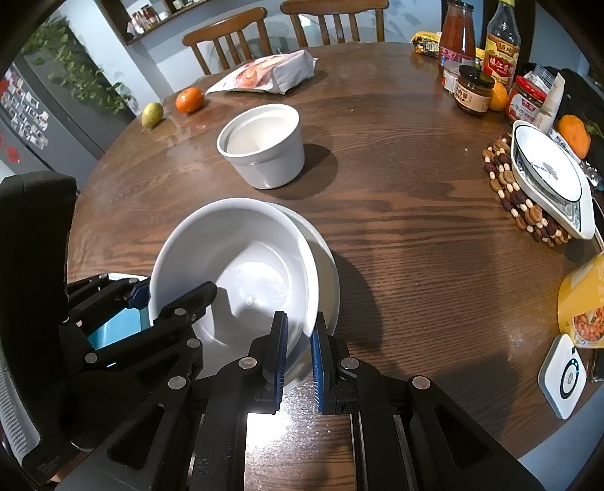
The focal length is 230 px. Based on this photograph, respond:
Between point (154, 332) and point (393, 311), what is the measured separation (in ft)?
0.55

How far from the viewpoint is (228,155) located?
19.0 centimetres

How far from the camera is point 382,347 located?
0.16 metres

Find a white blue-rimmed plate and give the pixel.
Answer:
(547, 178)

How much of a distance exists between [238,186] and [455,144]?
0.907 feet

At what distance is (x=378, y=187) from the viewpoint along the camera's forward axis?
0.22m

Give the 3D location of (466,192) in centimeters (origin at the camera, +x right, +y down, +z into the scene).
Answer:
(17.6, -7.0, 19.4)

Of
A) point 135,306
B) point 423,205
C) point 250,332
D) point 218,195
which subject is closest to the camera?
point 135,306

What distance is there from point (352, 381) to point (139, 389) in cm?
8.4

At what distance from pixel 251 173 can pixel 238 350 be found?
0.16 m

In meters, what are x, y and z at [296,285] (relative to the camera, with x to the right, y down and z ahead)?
(-0.002, 0.018, 0.151)

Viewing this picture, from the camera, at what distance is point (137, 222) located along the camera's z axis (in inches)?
11.21

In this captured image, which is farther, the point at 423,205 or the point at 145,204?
the point at 145,204

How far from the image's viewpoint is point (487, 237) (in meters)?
0.17

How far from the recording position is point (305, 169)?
24.5 centimetres

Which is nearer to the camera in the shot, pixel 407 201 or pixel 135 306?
pixel 135 306

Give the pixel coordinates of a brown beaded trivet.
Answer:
(517,196)

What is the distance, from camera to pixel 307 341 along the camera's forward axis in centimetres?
10.6

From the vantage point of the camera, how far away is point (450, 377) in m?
0.14
